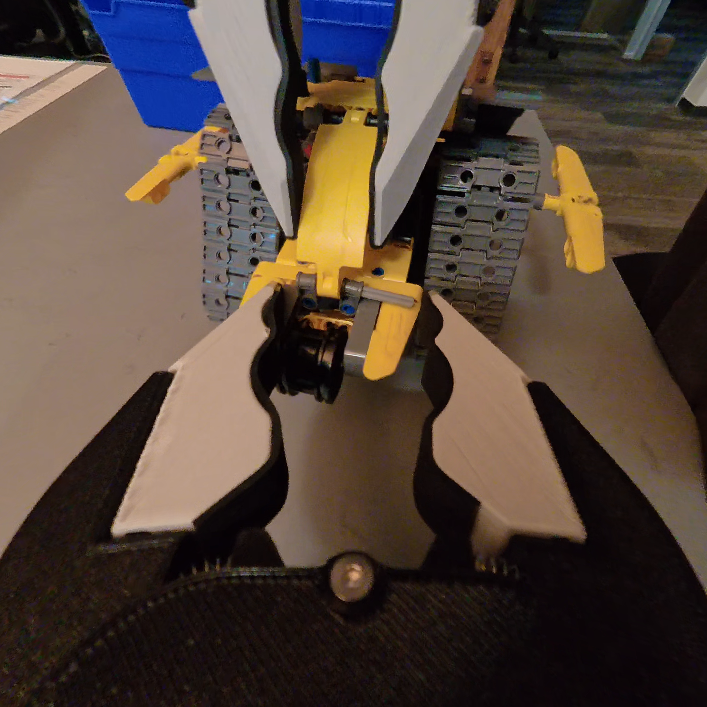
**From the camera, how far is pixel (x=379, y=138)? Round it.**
11cm

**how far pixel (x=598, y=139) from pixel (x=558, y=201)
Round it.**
254cm

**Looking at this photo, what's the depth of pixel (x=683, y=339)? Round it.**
21cm

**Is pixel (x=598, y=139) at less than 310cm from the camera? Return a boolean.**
True

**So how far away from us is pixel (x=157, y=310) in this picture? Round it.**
24cm

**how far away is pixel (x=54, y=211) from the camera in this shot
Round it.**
29cm

